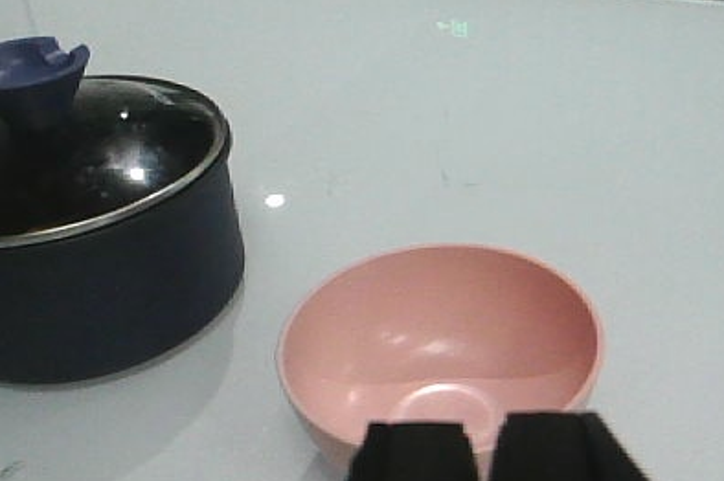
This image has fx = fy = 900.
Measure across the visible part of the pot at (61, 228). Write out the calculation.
Physical size ≈ 15.9 cm
Edge pixels: (62, 52), (62, 380)
Apparent size = 380 − 52 = 328 px
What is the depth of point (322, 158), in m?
0.63
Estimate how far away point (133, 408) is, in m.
0.43
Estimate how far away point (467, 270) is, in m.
0.43
